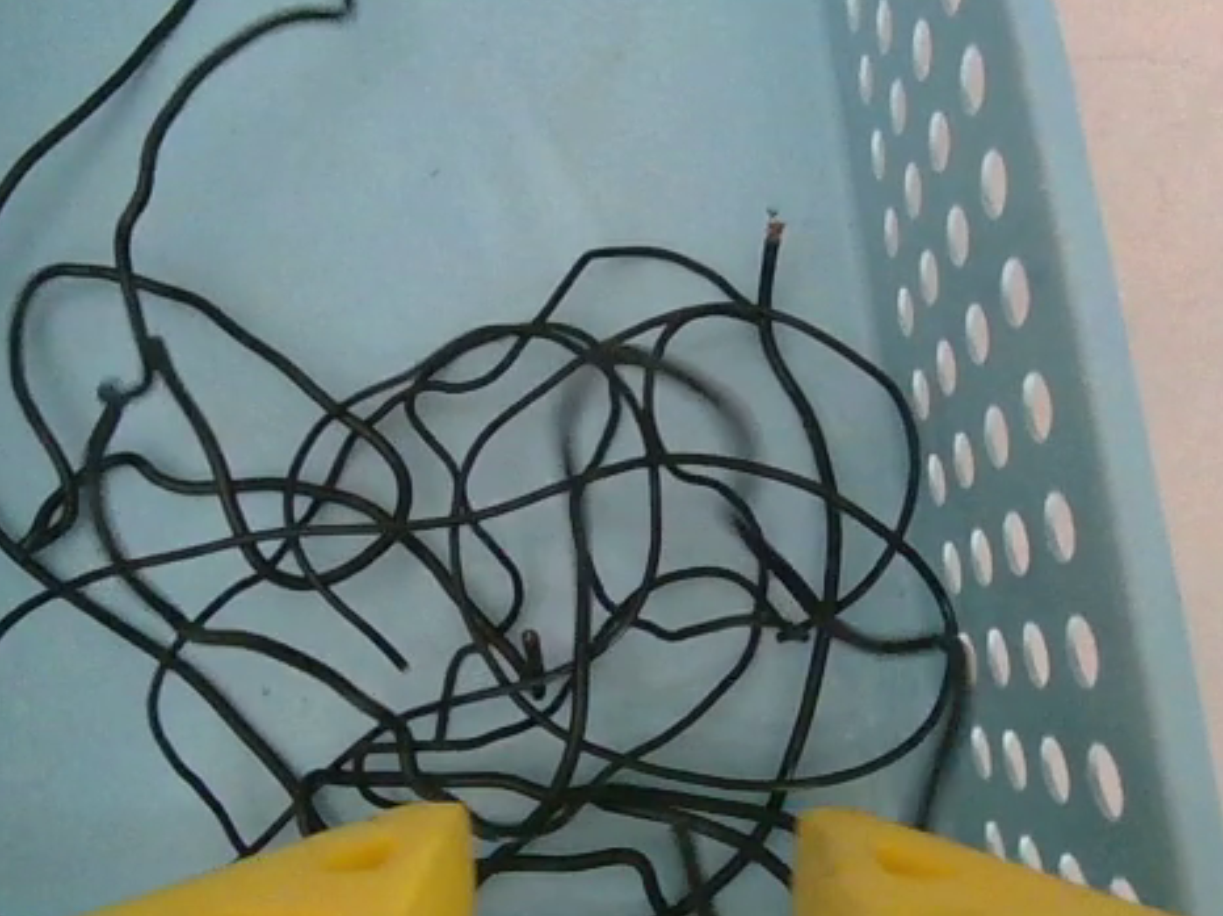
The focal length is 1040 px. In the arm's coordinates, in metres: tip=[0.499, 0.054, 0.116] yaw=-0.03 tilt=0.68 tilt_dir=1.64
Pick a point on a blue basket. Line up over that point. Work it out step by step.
Blue basket: at (967, 379)
Where the gripper would land: (673, 782)
Gap right in the picture ≈ 0.045 m
Gap up in the picture ≈ 0.059 m
Picture right, in the arm's axes = (cos(yaw), sin(yaw)) = (cos(-0.03), sin(-0.03)) = (1.000, -0.030)
Picture up, in the arm's axes = (-sin(yaw), cos(yaw)) = (0.030, 1.000)
Move = gap right * picture right + gap up * picture up = 0.045 * (1.000, -0.030) + 0.059 * (0.030, 1.000) = (0.047, 0.058) m
Target = tip + move = (0.499, 0.054) + (0.047, 0.058) = (0.546, 0.112) m
Length of the move = sqrt(0.047^2 + 0.058^2) = 0.075 m
Lined up before moving (within 0.02 m)? 0.075 >= 0.02, so no
